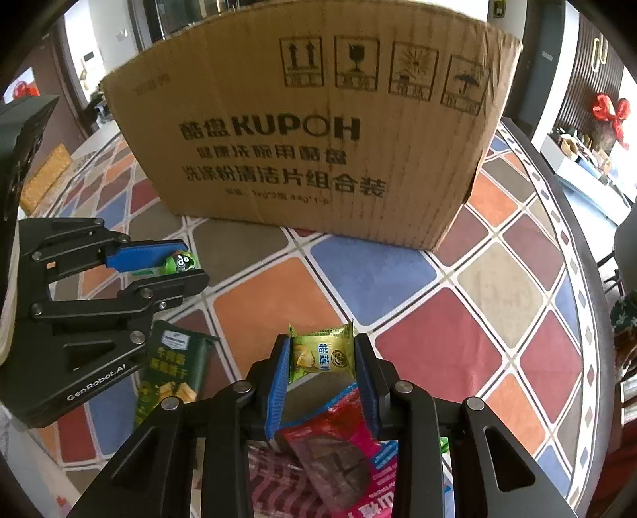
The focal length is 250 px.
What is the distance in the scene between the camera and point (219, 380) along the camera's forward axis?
0.124 meters

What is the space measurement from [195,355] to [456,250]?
188 millimetres

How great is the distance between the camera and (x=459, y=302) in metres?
0.142

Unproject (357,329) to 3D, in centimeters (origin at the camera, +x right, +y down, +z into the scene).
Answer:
(2.1, 3.1, 13.8)

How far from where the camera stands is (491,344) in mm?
126

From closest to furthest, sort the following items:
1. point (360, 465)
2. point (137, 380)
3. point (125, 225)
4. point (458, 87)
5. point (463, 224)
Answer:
point (458, 87)
point (360, 465)
point (137, 380)
point (463, 224)
point (125, 225)

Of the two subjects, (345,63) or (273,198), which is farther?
(273,198)

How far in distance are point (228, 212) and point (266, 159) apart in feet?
0.227

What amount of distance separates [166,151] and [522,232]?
0.972 ft

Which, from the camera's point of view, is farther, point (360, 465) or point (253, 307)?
point (253, 307)

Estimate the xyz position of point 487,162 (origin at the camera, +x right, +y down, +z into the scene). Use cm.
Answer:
(20.2, -13.7, 22.7)

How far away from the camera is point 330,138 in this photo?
0.100 m

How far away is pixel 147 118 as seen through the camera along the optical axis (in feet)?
0.320

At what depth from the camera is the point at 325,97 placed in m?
0.082

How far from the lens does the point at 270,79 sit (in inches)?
3.03

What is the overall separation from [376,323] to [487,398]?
8.8cm

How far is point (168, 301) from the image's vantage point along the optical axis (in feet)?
0.362

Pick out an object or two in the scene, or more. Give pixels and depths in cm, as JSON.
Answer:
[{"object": "dark green snack packet", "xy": [171, 375], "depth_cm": 11.4}, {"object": "yellow-green snack pack", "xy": [321, 353], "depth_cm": 10.9}, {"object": "dark red striped packet", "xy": [271, 474], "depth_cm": 9.1}, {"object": "red snack bag", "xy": [342, 446], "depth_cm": 9.2}]
